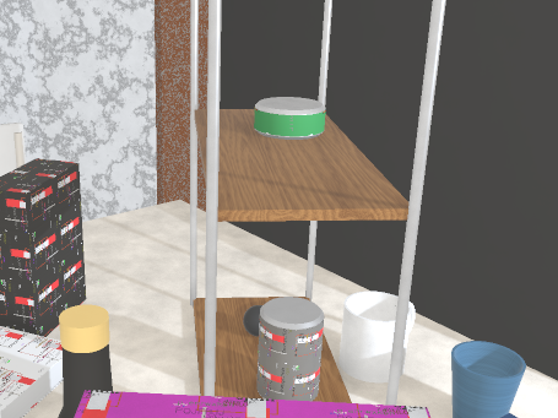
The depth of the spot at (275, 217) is 24.7 inches.
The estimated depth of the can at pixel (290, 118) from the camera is 33.0 inches.
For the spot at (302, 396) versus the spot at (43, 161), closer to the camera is the spot at (302, 396).
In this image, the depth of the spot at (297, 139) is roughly 33.5 inches.
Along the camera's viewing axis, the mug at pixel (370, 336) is 35.5 inches out.
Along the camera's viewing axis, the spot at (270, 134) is 33.5 inches out.
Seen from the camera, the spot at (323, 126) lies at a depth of 34.3 inches.
